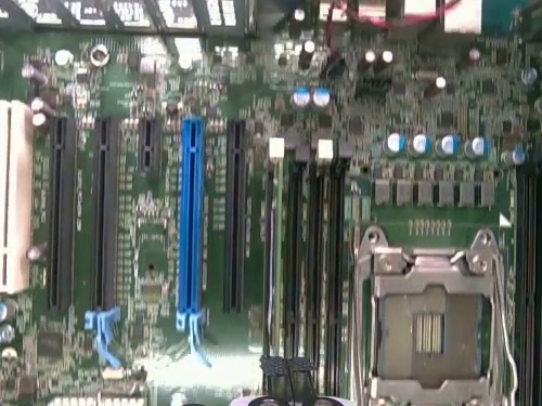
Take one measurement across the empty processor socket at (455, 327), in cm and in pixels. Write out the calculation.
True span ≈ 6.7 cm
Edge pixels: (370, 335), (503, 323)
Span in the image = sqrt((503 - 370)^2 + (335 - 323)^2) = 134 px
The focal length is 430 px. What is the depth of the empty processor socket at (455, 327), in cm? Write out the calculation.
Depth = focal length * true span / span in the image = 430 * 6.7 / 134 = 21.5 cm
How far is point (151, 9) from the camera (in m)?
0.182
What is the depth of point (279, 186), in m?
0.182
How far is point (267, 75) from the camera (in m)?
0.208
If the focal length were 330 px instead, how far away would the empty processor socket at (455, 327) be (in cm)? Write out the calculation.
Depth = focal length * true span / span in the image = 330 * 6.7 / 134 = 16.5 cm
